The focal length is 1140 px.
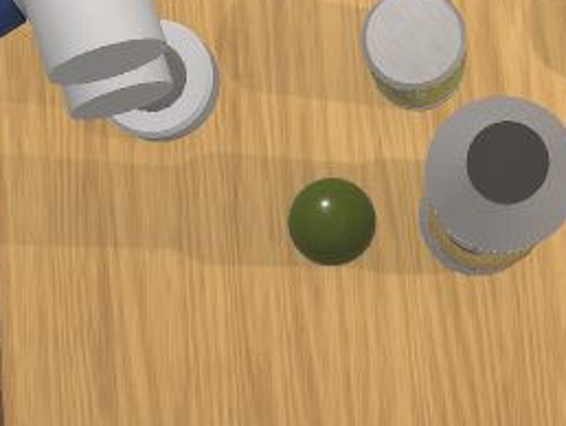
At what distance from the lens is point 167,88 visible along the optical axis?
77.3 centimetres

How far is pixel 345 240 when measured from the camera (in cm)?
83.2

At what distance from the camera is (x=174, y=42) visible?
2.905 feet

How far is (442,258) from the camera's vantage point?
81.3cm

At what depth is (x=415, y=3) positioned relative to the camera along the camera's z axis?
0.784 m

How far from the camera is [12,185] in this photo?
3.069ft

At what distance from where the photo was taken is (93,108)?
0.761m

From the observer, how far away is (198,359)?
0.905 meters

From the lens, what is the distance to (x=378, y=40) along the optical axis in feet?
2.579
